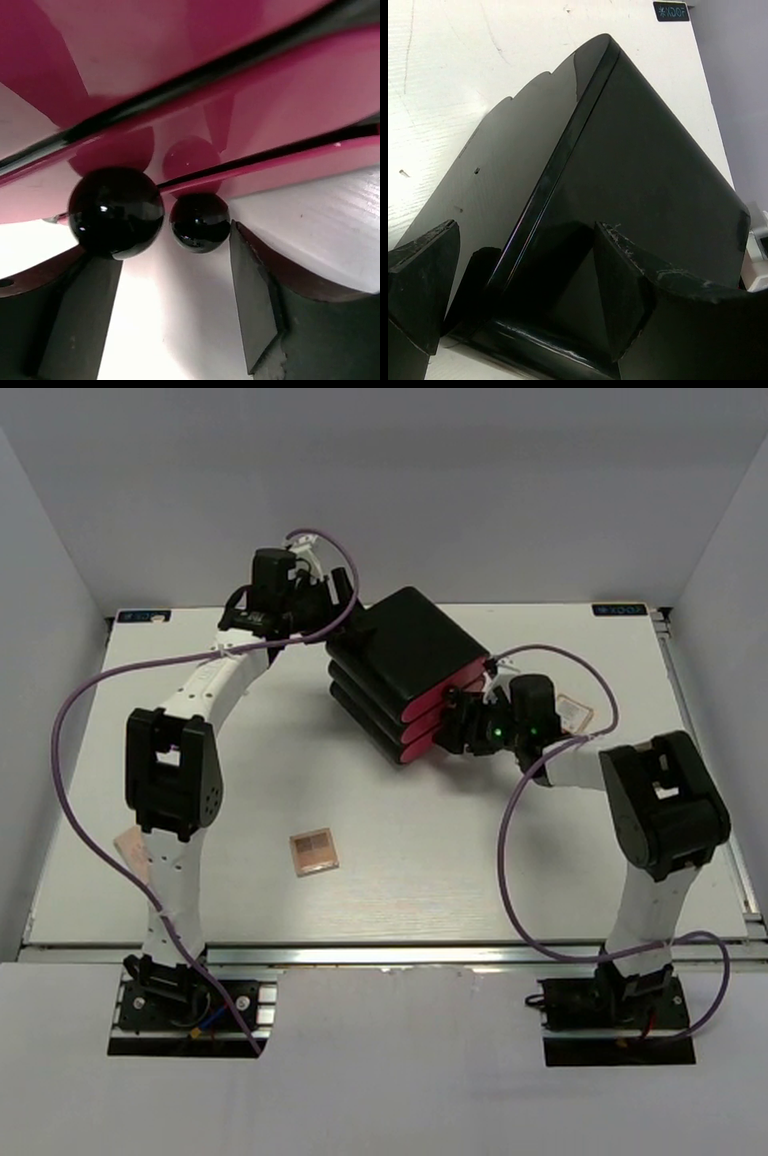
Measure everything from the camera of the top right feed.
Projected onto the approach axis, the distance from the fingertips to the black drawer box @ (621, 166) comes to 1.2 inches.
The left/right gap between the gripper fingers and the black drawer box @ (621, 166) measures 1.9 inches to the right.
